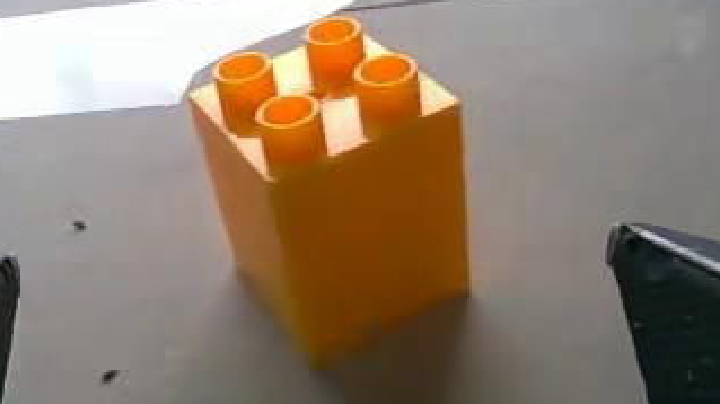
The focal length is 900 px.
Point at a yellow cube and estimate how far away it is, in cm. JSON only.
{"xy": [330, 141], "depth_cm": 13.4}
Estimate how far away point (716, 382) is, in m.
0.081
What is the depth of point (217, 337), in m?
0.155
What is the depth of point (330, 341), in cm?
14.8
